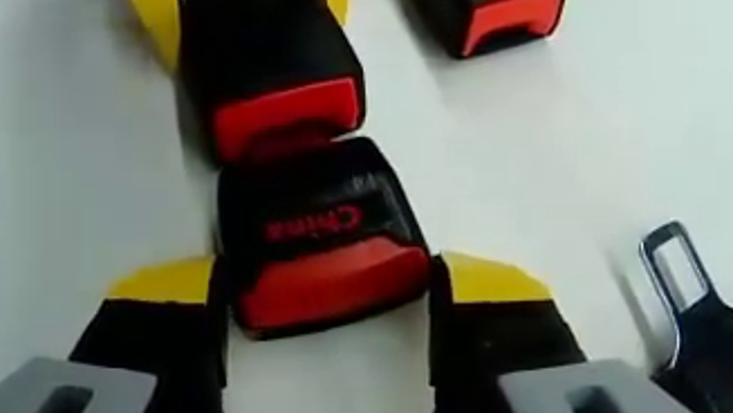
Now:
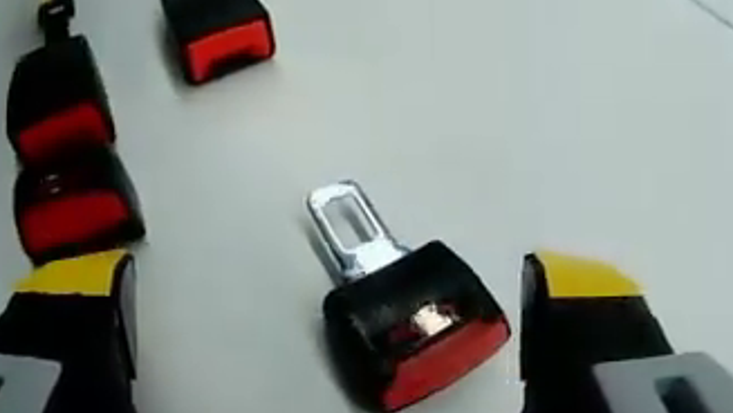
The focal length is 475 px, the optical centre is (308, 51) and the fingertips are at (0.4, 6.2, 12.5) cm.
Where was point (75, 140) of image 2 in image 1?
[318, 124]
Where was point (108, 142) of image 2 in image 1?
[357, 129]
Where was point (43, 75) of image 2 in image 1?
[234, 20]
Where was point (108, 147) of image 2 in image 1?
[363, 138]
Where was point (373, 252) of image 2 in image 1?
[705, 310]
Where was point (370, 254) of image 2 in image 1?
[703, 313]
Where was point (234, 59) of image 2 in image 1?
[509, 33]
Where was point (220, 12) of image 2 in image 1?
out of view
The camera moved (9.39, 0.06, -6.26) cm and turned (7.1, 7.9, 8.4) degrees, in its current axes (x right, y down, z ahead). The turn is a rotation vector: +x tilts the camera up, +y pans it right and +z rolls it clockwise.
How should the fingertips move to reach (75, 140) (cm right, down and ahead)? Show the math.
Match in image 1: (318, 124)
Lens distortion: too large to triangulate
Depth by eye ≈ 19.5 cm
Right of the camera ≈ -10.6 cm
Down from the camera ≈ 4.1 cm
Offset = (right, down, depth) - fingertips = (-10.6, 4.1, 19.5) - (0.4, 6.2, 12.5) = (-11.0, -2.1, 7.0) cm
Between the fingers? no
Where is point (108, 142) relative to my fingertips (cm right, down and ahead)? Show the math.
Match in image 1: (357, 129)
Lens distortion: too large to triangulate
Depth by eye ≈ 20.4 cm
Right of the camera ≈ -9.3 cm
Down from the camera ≈ 4.3 cm
Offset = (right, down, depth) - fingertips = (-9.3, 4.3, 20.4) - (0.4, 6.2, 12.5) = (-9.7, -1.9, 7.9) cm
Between the fingers? no
